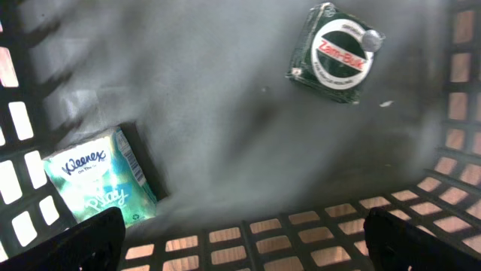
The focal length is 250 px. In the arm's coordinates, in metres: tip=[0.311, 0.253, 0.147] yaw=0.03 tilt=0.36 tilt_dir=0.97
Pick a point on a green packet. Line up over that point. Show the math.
Green packet: at (94, 170)
Going straight down, the gripper lands at: (210, 150)
Gap right in the image ≈ -0.086 m
Gap up in the image ≈ -0.005 m
Image right, in the arm's axes = (cos(yaw), sin(yaw)) = (cos(0.03), sin(0.03)) = (1.000, 0.030)
Image up, in the arm's axes = (-sin(yaw), cos(yaw)) = (-0.030, 1.000)
Move = gap right × image right + gap up × image up = -0.086 × (1.000, 0.030) + (-0.005) × (-0.030, 1.000) = (-0.086, -0.008) m
New position = tip + move = (0.311, 0.253) + (-0.086, -0.008) = (0.225, 0.245) m
Distance to move = √((-0.086)² + (-0.008)²) = 0.086 m
Lined up before moving (within 0.02 m)? 0.086 ≥ 0.02, so no
